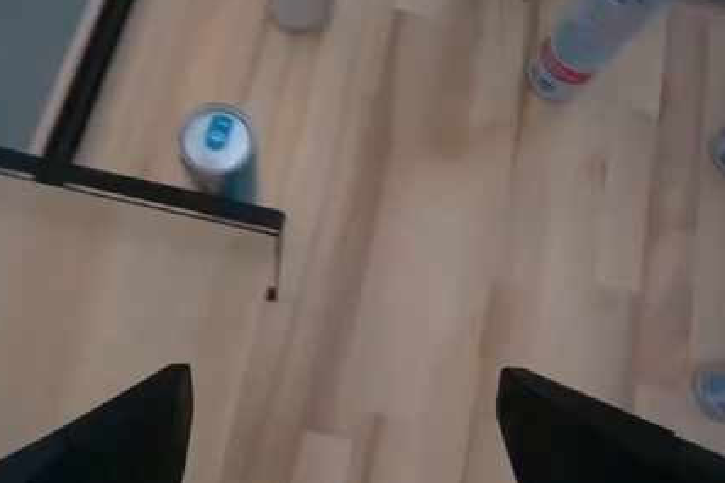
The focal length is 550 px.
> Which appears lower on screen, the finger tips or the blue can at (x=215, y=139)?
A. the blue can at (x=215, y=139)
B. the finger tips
B.
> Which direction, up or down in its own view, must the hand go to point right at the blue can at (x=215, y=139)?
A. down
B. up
B.
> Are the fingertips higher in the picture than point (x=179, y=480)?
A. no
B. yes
B.
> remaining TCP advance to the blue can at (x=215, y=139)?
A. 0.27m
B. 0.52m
A.
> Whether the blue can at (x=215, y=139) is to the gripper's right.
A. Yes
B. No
B.
